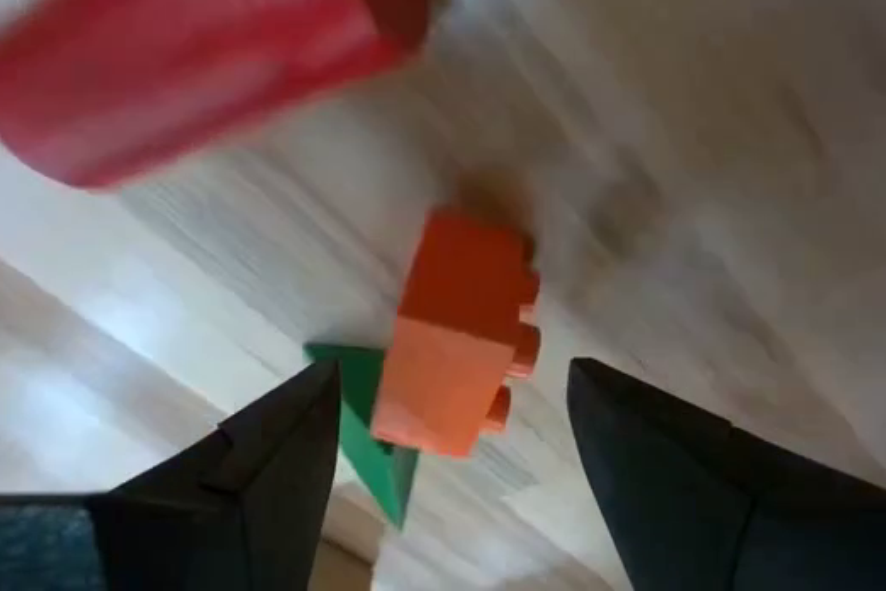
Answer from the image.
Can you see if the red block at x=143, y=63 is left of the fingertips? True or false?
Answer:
true
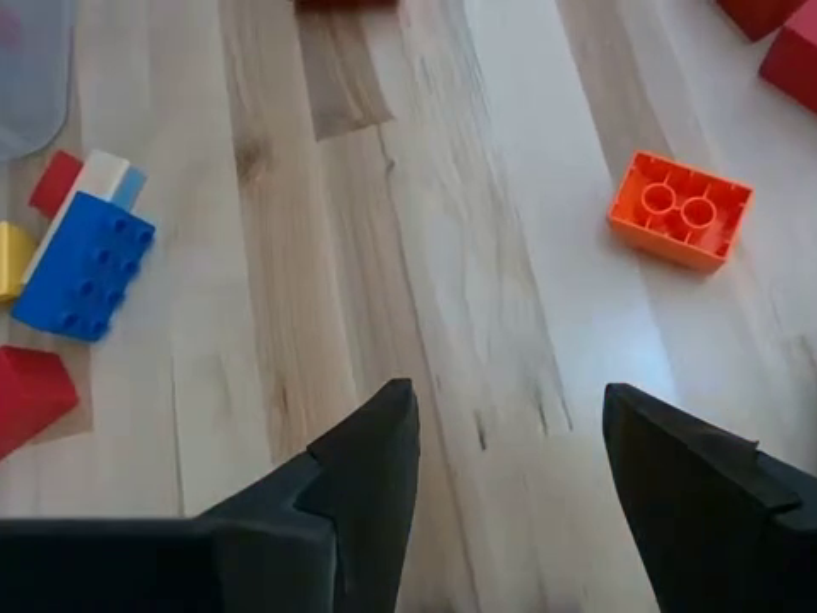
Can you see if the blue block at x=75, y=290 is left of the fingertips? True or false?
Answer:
true
